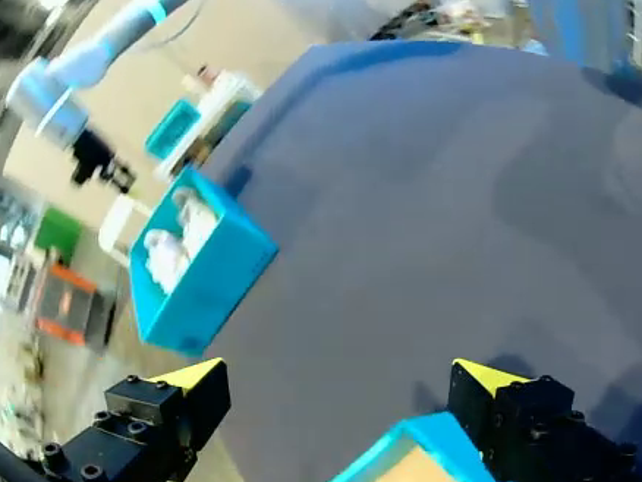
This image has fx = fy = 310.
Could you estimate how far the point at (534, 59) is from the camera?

Estimated at 43.1 cm.

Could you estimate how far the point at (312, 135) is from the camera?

Estimated at 71.7 cm.

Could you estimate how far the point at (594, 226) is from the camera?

Estimated at 27.8 cm.

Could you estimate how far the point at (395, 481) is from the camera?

Estimated at 28.7 cm.

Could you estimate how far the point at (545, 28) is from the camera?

Estimated at 57.6 cm.

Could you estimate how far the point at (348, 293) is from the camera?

Estimated at 45.9 cm.

